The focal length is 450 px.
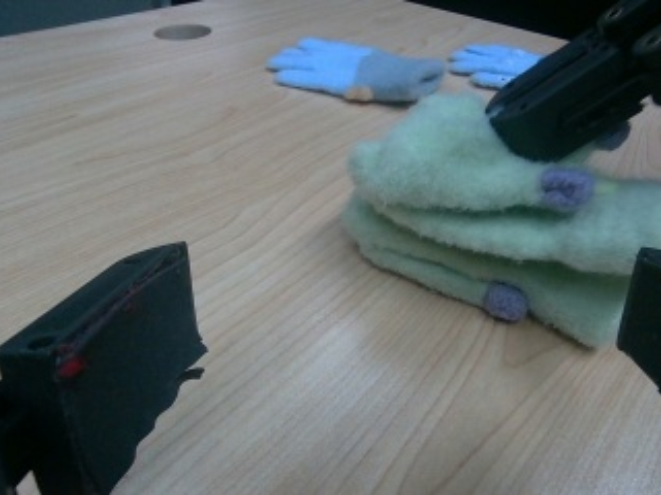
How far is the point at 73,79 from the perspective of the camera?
1.082 feet

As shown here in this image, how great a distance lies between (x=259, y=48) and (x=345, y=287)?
0.286 m

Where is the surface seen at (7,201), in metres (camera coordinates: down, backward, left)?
(-0.021, -0.217, 0.148)

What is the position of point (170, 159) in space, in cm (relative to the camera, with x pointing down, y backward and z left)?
(-4.7, -24.5, 8.4)

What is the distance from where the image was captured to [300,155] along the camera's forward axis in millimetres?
247

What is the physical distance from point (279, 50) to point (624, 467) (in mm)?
367

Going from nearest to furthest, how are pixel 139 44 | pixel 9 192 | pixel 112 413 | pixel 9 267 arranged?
pixel 112 413 → pixel 9 267 → pixel 9 192 → pixel 139 44

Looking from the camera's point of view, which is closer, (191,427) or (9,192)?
(191,427)

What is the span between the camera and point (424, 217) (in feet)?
0.500

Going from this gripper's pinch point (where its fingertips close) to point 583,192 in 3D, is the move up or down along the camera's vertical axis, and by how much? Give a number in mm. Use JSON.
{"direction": "up", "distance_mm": 24}

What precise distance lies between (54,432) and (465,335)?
124mm

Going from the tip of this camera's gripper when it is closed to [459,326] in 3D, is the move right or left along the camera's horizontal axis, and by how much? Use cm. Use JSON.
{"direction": "right", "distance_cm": 2.7}

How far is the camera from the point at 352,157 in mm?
164

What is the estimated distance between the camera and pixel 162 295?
3.12 inches

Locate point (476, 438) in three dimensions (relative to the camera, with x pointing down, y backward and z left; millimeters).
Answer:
(55, -126, -42)

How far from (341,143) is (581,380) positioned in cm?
17.4

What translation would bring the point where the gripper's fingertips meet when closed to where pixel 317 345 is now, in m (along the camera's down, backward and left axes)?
(0.025, -0.040, 0.023)

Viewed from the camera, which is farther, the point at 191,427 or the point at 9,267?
the point at 9,267

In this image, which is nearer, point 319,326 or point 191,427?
point 191,427

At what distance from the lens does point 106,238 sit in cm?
19.6

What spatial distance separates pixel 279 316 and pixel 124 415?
0.091 m

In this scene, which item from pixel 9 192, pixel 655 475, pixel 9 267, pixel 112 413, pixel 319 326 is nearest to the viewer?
pixel 112 413

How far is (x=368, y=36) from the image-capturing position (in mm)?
410

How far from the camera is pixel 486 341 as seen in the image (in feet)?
0.497

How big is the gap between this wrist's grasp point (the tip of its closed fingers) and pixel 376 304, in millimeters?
55

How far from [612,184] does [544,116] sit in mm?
33

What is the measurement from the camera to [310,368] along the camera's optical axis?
5.71 inches
